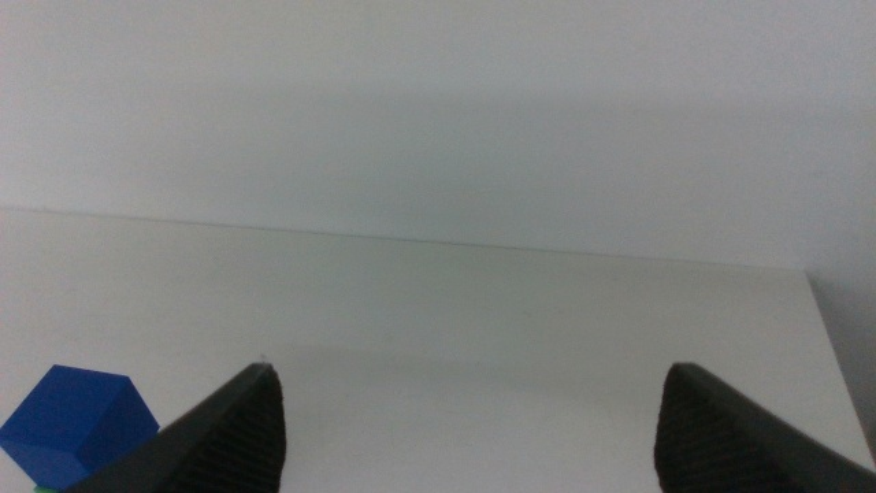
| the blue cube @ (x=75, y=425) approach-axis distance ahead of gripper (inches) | 6.7 |
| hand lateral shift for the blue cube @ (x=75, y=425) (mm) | left by 195 |
